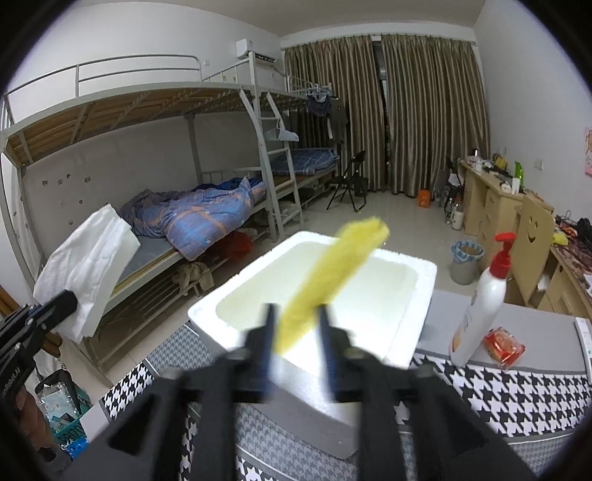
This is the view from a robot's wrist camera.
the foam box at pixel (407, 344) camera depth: 13 cm
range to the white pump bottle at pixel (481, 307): 20 cm
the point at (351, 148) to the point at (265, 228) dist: 218 cm
